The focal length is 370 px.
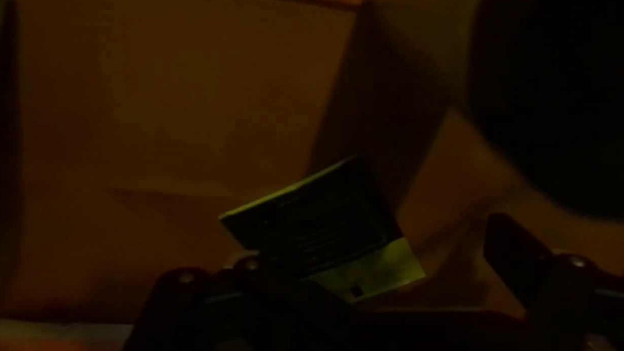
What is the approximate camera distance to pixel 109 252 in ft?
0.554

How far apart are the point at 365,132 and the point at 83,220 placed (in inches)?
4.92

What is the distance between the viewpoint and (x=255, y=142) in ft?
0.469

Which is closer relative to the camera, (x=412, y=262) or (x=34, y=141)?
(x=34, y=141)

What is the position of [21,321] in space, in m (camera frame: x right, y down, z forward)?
(-0.141, 0.071, 0.182)

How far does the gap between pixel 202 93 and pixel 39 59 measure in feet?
0.177

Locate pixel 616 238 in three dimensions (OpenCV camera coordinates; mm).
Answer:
(142, 29, 170)

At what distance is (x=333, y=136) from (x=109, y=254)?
0.115 metres

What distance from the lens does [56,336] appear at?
179mm

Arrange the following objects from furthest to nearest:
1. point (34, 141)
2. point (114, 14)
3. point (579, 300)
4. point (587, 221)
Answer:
point (587, 221) → point (34, 141) → point (114, 14) → point (579, 300)

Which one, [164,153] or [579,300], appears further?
[164,153]

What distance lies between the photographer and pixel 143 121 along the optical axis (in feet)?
0.455

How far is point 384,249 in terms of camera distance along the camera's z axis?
17.0 centimetres

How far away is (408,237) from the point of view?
0.167 meters

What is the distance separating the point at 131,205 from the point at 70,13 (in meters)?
0.074

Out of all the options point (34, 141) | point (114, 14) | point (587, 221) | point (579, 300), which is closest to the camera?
point (579, 300)

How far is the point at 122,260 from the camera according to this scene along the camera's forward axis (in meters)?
0.172

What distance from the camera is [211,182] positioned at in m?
0.152

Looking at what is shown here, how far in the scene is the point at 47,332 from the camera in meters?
0.179

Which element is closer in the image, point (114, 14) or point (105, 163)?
point (114, 14)

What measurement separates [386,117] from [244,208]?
70 millimetres

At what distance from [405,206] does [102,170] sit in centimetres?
12.5

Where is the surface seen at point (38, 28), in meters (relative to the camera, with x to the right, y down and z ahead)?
(-0.089, -0.048, 0.122)
